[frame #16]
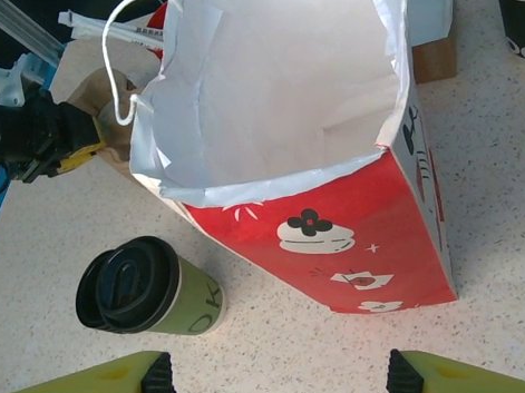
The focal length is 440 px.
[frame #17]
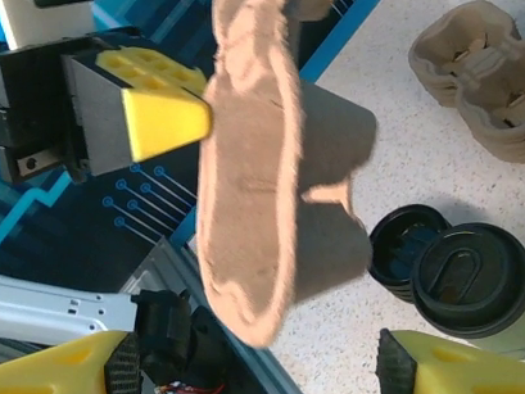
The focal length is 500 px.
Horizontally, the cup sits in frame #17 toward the right.
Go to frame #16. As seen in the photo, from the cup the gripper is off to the right.
